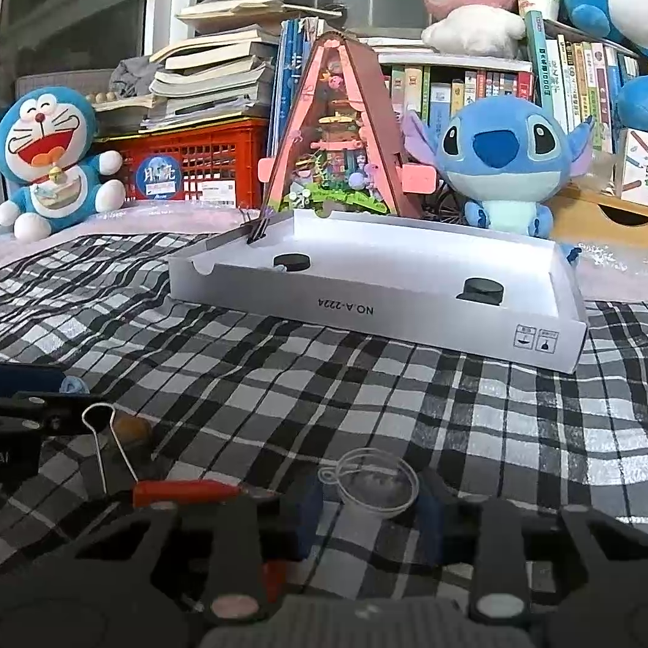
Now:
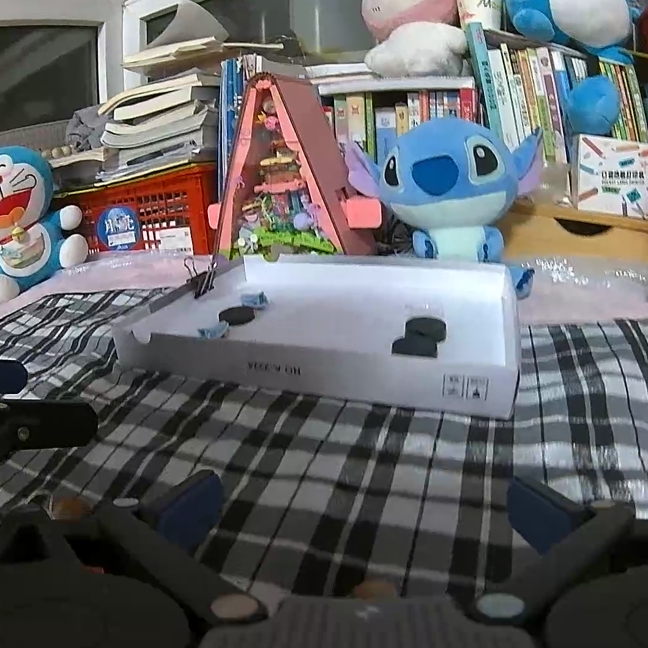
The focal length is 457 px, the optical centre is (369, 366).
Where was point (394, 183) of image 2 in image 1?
[454, 152]
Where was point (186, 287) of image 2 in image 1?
[239, 232]
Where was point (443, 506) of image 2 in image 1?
[524, 444]
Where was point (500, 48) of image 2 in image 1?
[557, 38]
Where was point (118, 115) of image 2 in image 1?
[170, 65]
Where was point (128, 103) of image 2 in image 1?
[181, 53]
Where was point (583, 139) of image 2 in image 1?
[631, 133]
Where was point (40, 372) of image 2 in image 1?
[82, 302]
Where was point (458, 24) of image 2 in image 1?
[516, 11]
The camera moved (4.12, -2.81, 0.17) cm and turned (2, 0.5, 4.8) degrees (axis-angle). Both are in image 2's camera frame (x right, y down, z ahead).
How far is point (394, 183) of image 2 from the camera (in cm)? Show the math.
In image 1: (454, 152)
Lens distortion: too large to triangulate
Estimated depth: about 44.9 cm
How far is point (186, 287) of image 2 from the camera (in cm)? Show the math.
In image 1: (239, 232)
Lens distortion: too large to triangulate
Estimated depth: about 42.1 cm
